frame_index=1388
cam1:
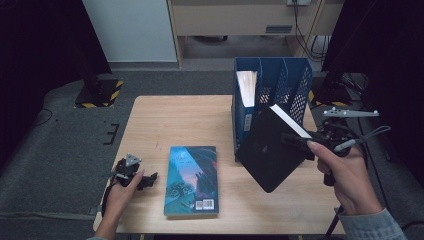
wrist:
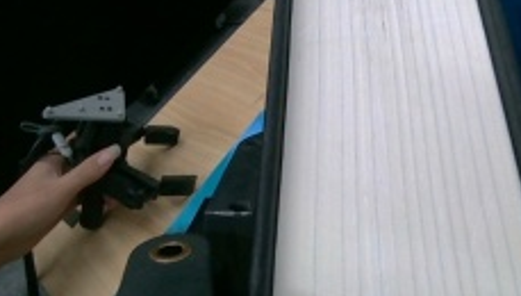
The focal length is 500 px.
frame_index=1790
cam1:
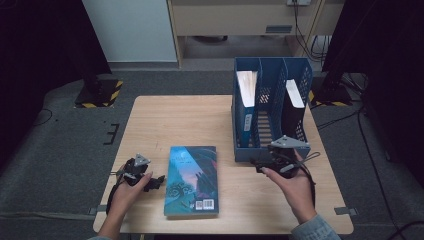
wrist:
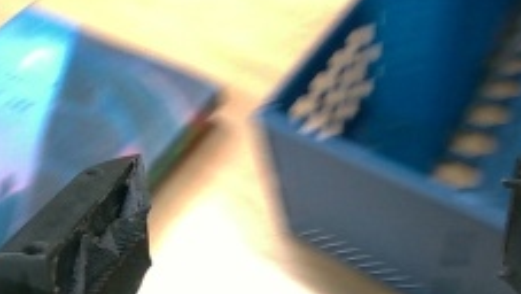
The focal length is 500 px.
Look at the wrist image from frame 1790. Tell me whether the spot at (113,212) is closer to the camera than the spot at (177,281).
Yep
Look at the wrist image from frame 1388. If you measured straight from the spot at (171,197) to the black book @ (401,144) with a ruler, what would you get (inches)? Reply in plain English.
It's about 20.8 inches.
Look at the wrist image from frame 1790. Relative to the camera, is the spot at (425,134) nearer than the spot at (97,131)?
Yep
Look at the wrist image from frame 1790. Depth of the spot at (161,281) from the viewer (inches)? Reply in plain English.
Somewhere near 10.0 inches.
